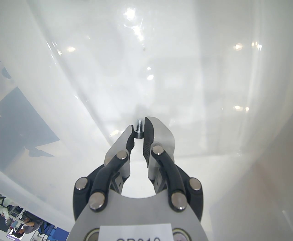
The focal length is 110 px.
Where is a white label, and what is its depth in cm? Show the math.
Location: (135, 231)
Edge pixels: (99, 231), (172, 231)
Size in pixels = 172 − 99 = 73 px
Real size ≈ 3.2 cm
Depth = focal length × real size / size in pixels = 110 × 3.2 / 73 = 4.8 cm
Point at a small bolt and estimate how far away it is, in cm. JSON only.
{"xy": [138, 133], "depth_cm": 11.9}
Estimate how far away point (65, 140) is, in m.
0.18
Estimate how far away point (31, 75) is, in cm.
12.6
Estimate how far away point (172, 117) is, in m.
0.13
